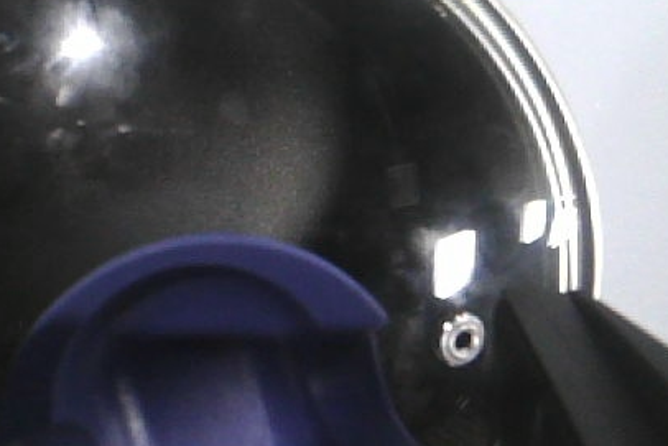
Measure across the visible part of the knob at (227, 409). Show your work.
Physical span ≈ 5.1 cm
Opposite edges: (0, 409), (394, 409)
Span in pixels = 394 − 0 = 394 px
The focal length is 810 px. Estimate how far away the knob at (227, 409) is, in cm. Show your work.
Distance = focal length × physical span ÷ span in pixels = 810 × 5.1 ÷ 394 = 10.5 cm
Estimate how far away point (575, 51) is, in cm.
24.7
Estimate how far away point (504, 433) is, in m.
0.109
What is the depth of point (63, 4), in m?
0.186
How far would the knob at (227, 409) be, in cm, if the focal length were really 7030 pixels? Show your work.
Distance = focal length × physical span ÷ span in pixels = 7030 × 5.1 ÷ 394 = 91.0 cm
